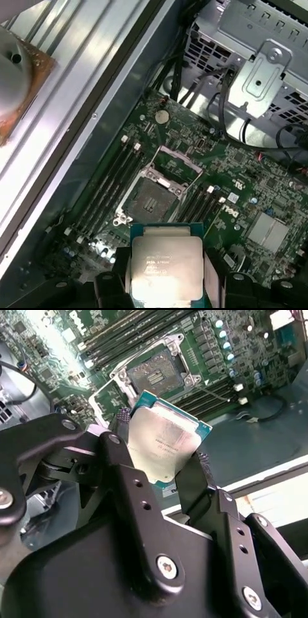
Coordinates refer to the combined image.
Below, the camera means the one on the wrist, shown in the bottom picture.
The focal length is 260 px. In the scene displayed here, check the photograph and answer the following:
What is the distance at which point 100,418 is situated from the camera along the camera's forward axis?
298mm

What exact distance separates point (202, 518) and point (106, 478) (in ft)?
0.168

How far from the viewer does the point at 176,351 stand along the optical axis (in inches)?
12.12

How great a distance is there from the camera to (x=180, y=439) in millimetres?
142

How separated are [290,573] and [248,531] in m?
0.019

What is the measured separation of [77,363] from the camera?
31.6 cm

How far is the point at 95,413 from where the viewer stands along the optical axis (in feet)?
0.963

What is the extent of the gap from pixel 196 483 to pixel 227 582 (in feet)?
0.229

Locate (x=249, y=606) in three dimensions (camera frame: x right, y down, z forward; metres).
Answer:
(0.024, 0.036, 0.066)

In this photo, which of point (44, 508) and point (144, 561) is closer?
point (144, 561)

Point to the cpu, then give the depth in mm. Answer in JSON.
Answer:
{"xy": [169, 448], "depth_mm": 145}

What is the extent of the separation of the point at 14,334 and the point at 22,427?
27.9 centimetres

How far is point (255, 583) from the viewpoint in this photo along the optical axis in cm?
7.5

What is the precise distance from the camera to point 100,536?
0.070 meters

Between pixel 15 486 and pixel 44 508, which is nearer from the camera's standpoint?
pixel 15 486

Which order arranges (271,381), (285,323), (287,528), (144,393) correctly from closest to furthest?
(144,393), (285,323), (271,381), (287,528)

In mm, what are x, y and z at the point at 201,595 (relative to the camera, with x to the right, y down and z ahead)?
(13, 36, 70)

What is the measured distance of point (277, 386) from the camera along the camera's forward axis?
341 millimetres
